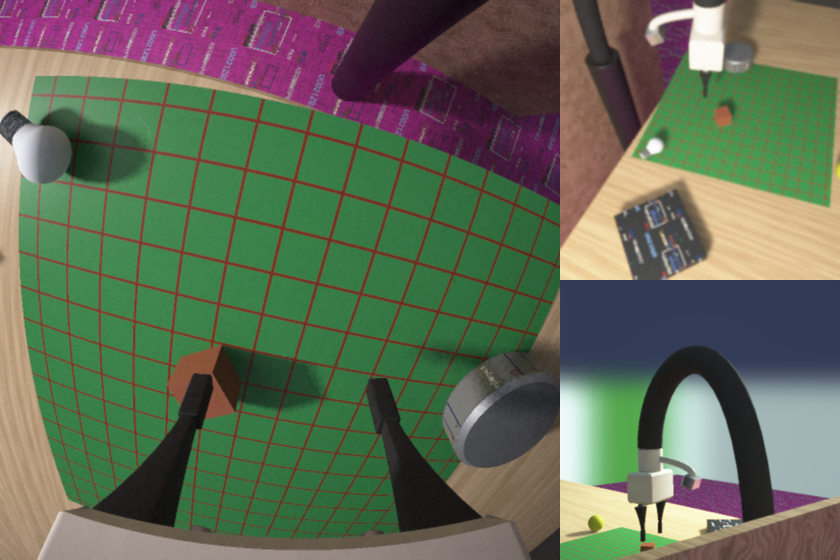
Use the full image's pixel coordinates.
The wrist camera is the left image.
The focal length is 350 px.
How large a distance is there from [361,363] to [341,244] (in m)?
0.07

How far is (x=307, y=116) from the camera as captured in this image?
15.5 cm

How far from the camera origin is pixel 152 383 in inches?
8.38

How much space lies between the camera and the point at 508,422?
17.6 cm

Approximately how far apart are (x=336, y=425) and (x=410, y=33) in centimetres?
39.2

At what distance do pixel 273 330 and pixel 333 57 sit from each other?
2.733 ft

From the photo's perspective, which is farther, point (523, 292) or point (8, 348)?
point (8, 348)

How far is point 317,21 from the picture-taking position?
72.8 centimetres

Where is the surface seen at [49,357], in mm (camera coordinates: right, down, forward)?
(-167, 55, 212)

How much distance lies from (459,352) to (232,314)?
14.2 centimetres

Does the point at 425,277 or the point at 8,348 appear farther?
the point at 8,348

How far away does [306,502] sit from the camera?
0.830ft

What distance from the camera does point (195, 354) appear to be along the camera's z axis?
0.20 metres

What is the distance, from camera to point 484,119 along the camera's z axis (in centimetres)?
78.9

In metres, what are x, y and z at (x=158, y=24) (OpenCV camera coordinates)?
(-0.340, -0.688, 0.735)

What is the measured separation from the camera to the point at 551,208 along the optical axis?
0.534 ft
